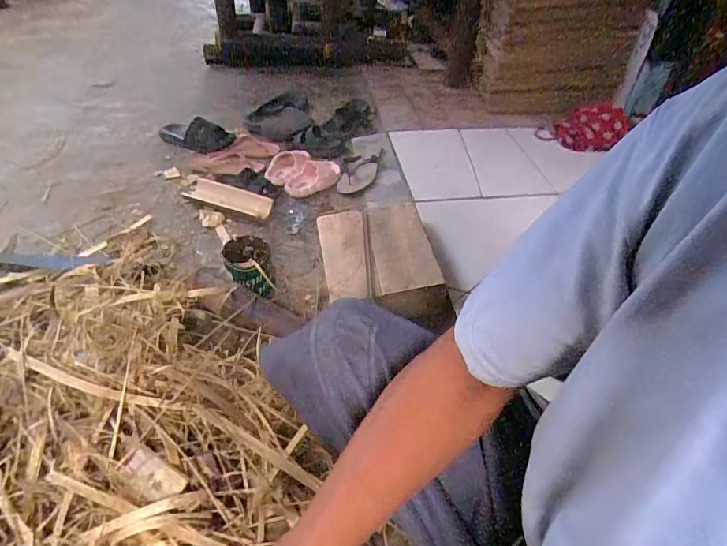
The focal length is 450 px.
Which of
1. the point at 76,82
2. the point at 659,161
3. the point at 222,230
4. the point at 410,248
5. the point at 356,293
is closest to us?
the point at 659,161

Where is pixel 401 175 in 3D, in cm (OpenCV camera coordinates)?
(11.3, -28.7, 131.5)

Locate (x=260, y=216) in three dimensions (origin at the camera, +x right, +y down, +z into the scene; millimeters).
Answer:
(-263, -144, 1142)

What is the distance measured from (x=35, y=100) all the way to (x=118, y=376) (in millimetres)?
984

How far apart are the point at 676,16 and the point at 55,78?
145.2 cm

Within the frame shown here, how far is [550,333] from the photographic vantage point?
0.941 feet

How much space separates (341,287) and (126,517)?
0.497 m

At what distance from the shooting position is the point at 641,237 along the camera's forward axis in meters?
0.219

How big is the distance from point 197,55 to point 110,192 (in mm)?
712

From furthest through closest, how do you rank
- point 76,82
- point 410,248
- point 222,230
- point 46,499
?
point 76,82, point 222,230, point 410,248, point 46,499

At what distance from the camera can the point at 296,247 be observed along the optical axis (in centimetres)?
110.2

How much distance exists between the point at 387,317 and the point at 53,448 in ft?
1.802

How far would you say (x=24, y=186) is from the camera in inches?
49.72

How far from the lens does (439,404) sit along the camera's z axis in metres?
0.361

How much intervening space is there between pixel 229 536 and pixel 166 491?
110 mm

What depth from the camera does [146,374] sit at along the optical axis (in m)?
0.684

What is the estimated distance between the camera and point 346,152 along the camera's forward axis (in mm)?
1314

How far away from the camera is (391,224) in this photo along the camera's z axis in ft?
3.388

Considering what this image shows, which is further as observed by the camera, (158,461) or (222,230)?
(222,230)

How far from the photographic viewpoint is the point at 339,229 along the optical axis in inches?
39.53

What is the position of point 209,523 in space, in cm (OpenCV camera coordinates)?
(-21.4, 34.8, 62.1)

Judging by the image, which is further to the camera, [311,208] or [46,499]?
[311,208]

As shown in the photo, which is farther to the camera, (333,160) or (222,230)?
(333,160)
